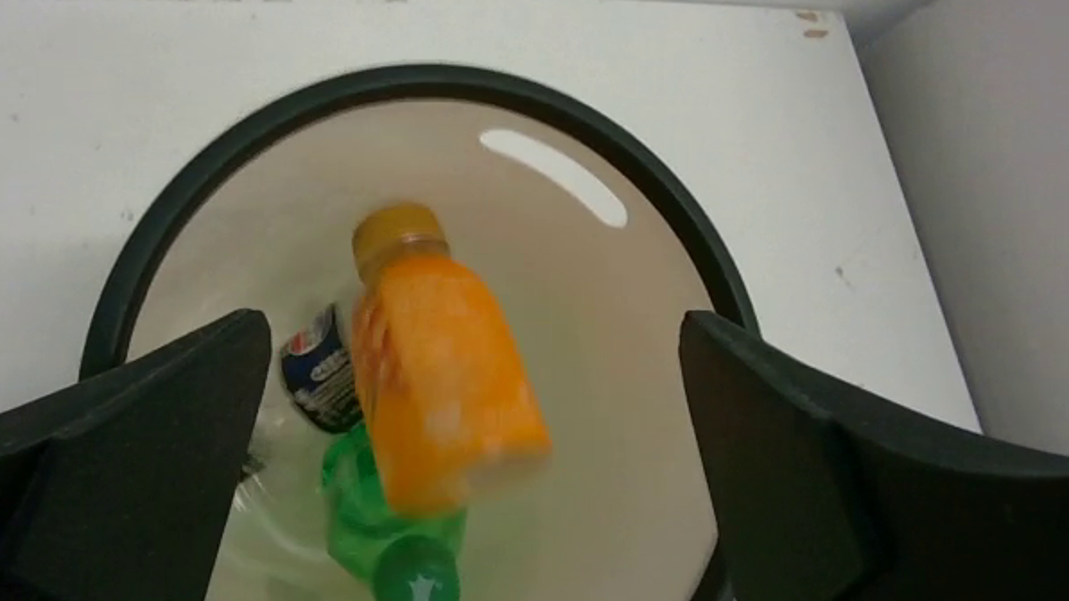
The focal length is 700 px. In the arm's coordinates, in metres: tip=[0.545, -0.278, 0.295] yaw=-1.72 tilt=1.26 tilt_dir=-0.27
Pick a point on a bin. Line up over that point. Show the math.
Bin: at (589, 569)
Spot straight below the gripper: (310, 440)
Offset right in the picture ~ 0.075 m
Offset up in the picture ~ -0.056 m
Picture right, in the arm's axes = (cos(yaw), sin(yaw)) = (cos(-1.72), sin(-1.72)) = (-0.149, -0.989)
Picture up, in the arm's axes = (-sin(yaw), cos(yaw)) = (0.989, -0.149)
Move = offset right * picture right + offset up * picture up = 0.075 * (-0.149, -0.989) + (-0.056) * (0.989, -0.149) = (-0.067, -0.066) m
New position = tip + move = (0.545, -0.278) + (-0.067, -0.066) = (0.478, -0.344) m
Length of the move = sqrt((-0.067)**2 + (-0.066)**2) = 0.094 m
Lined up to begin with (within 0.02 m)? 0.094 >= 0.02, so no
